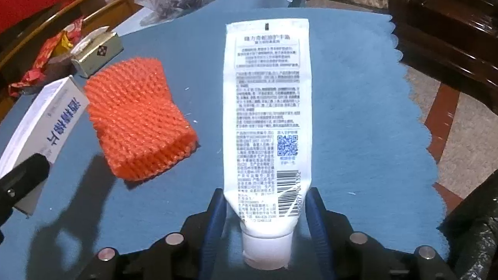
[request] Before the grasp: does the white tube fit within a 3.3 centimetres grip aperture?
[reply] Nope.
[request] Ranking the blue table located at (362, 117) and the white tube by distance from the camera, which comes out farther?
[reply] blue table
[request] Compute the norm of the vector from the white tube located at (267, 117) to the blue table. (Unit: centimetres) Roughly is fine.
[reply] 13
